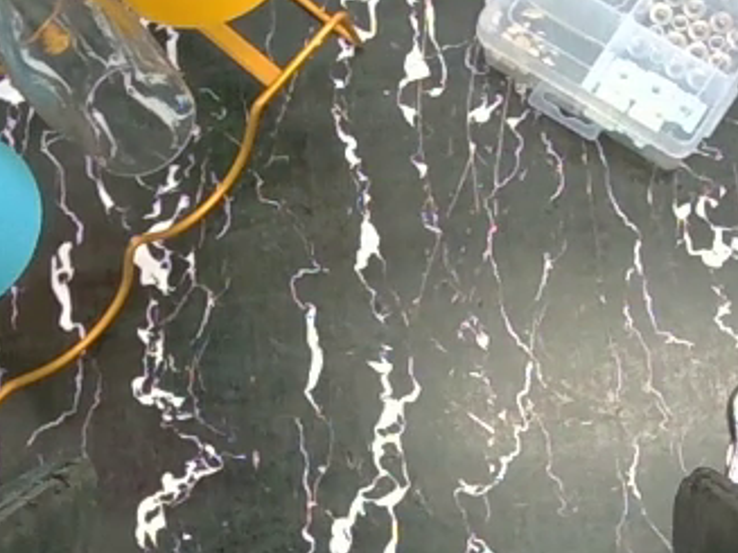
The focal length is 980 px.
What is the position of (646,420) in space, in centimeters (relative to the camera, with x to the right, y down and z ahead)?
(14.8, 7.7, 51.1)

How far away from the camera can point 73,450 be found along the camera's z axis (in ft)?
1.79

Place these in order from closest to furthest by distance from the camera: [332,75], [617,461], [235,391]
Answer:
1. [617,461]
2. [235,391]
3. [332,75]

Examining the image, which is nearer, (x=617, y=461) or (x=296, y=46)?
(x=617, y=461)

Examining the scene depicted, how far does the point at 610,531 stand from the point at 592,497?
0.02m

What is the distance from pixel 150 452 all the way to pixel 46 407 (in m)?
0.07

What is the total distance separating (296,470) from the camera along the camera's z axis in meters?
0.53

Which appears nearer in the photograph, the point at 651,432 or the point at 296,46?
the point at 651,432

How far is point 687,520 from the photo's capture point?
143 mm

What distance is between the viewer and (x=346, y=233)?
21.94 inches

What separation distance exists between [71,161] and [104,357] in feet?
0.40

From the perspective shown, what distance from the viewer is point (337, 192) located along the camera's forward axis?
22.21 inches

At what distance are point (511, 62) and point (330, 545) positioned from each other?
0.908 ft

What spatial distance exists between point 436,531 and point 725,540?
1.304 ft

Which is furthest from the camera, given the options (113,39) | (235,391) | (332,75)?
(332,75)

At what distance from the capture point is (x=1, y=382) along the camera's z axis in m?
0.56

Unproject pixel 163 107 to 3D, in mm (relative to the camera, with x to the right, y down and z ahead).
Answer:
(-87, -71, 429)

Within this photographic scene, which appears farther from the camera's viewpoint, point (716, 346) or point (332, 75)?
point (332, 75)

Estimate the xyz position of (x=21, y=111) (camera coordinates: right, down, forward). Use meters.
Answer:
(-0.208, -0.098, 0.602)

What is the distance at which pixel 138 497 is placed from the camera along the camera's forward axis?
53.4cm

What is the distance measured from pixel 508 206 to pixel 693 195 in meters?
0.10

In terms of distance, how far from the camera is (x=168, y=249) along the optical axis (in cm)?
56.8

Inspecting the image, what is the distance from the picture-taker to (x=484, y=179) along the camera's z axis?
1.823ft
